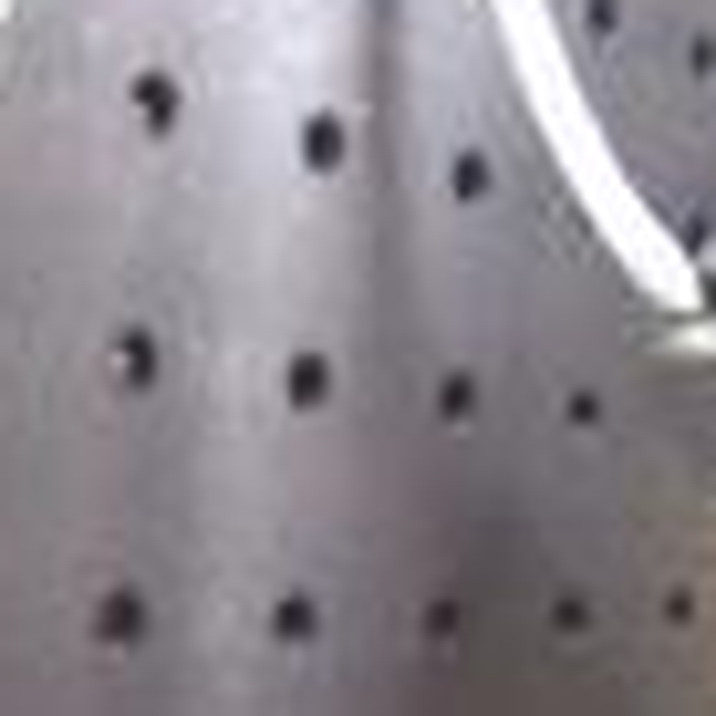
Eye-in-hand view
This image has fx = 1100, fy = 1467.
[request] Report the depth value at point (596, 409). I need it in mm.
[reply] 175mm
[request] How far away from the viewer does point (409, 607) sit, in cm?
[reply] 15.5cm
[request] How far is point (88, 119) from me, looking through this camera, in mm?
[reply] 131mm
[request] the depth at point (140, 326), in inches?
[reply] 5.3in
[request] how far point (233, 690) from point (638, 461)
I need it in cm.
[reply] 7.5cm
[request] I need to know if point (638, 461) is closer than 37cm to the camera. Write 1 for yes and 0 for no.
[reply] 1
